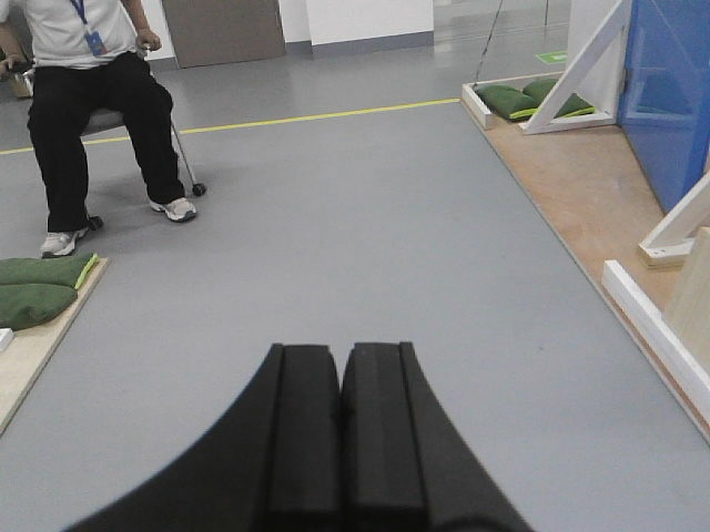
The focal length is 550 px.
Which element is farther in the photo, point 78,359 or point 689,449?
point 78,359

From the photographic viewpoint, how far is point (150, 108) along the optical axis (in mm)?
2020

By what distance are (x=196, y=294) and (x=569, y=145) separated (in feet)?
5.376

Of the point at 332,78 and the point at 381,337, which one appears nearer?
the point at 381,337

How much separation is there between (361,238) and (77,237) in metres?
1.104

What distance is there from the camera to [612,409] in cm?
116.7

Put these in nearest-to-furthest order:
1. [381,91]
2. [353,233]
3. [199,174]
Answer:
[353,233] → [199,174] → [381,91]

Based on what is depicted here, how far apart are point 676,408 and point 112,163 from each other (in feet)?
8.795

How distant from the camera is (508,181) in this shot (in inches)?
84.72

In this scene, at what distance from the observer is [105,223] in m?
2.270

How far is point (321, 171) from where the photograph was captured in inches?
97.10

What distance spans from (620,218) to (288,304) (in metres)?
1.103

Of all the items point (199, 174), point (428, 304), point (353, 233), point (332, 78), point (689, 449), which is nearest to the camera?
point (689, 449)

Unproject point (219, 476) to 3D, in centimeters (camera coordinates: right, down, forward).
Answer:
(-1.9, 3.6, 8.5)

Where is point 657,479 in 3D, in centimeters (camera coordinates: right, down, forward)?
(58.2, 44.0, 101.8)

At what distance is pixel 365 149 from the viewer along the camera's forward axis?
8.630 feet

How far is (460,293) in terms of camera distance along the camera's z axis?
157.5 cm

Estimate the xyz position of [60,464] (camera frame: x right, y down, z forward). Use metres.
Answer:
(-0.612, 0.490, 1.208)

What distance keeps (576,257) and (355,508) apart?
1709 mm

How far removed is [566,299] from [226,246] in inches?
44.80

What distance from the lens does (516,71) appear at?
3.443 m

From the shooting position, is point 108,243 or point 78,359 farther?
point 108,243

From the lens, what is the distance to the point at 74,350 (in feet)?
5.107
